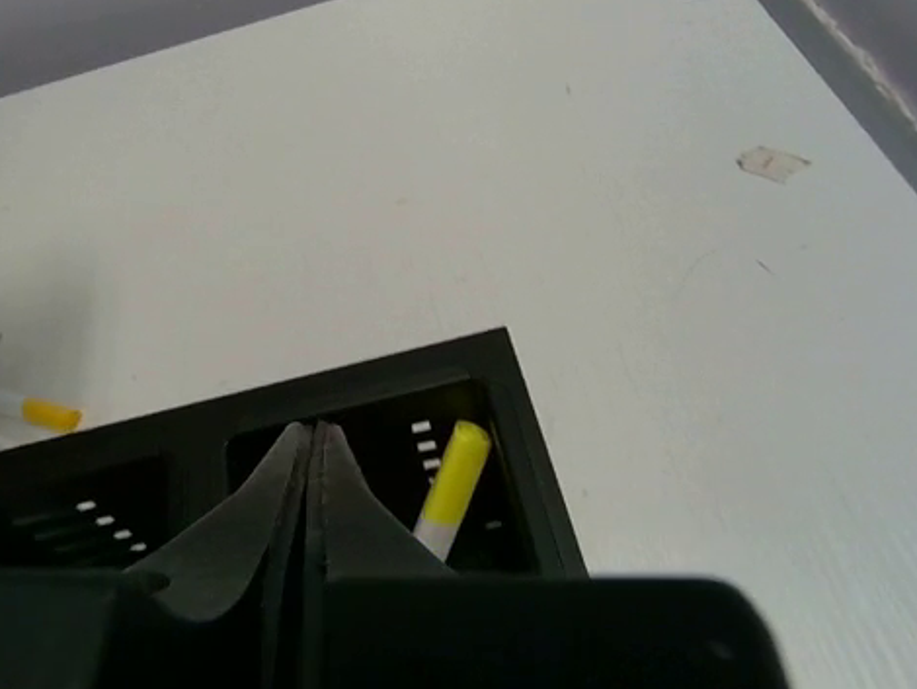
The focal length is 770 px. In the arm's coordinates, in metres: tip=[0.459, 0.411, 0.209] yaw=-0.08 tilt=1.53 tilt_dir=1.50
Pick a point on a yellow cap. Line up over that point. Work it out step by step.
Yellow cap: pixel (41, 414)
Spot straight below the gripper: (420, 682)
Gap right in the image ~ -0.194 m
Gap up in the image ~ 0.139 m
Image right, in the arm's axes = (cos(yaw), sin(yaw)) = (cos(-0.08), sin(-0.08)) = (0.997, -0.080)
Image up, in the arm's axes = (-sin(yaw), cos(yaw)) = (0.080, 0.997)
Move = gap right * image right + gap up * image up = -0.194 * (0.997, -0.080) + 0.139 * (0.080, 0.997) = (-0.182, 0.154) m
Goal = tip + move = (0.459, 0.411) + (-0.182, 0.154) = (0.277, 0.565) m
Length of the move = sqrt((-0.182)**2 + 0.154**2) = 0.238 m
Lined up before the move (within 0.02 m)? 0.238 >= 0.02, so no
